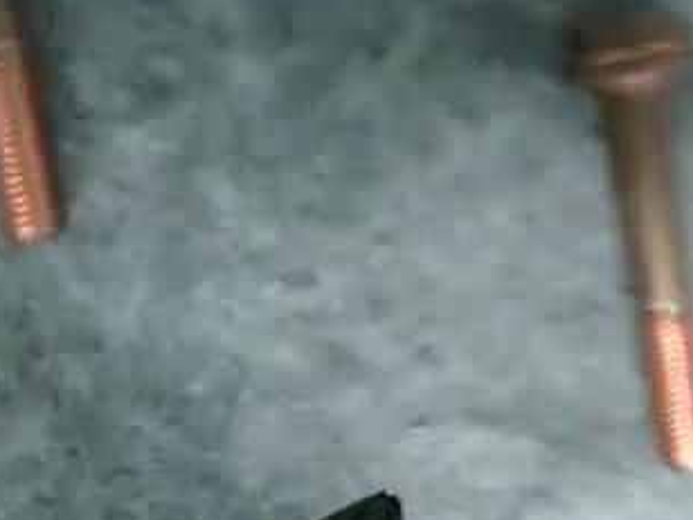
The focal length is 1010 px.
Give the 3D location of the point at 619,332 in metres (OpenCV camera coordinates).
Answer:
(0.046, 0.012, 0.168)

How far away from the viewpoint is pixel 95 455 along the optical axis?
175mm

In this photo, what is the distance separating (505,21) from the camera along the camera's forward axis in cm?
16.4

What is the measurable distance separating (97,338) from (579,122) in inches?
3.40

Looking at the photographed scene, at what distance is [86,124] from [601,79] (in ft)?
0.266

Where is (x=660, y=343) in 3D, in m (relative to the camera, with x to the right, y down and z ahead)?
(0.052, 0.014, 0.163)

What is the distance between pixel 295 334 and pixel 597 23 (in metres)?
0.070

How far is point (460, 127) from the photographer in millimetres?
166

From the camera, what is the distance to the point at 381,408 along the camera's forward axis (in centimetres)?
17.1

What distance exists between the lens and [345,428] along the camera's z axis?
0.565ft

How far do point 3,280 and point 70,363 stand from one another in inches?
0.66

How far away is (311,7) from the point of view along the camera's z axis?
0.166 metres

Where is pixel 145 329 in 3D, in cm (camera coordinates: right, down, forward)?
(-3.3, 1.2, 17.2)

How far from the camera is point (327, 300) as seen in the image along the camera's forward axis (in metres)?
0.170

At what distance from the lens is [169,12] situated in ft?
0.548

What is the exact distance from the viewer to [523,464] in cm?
17.1
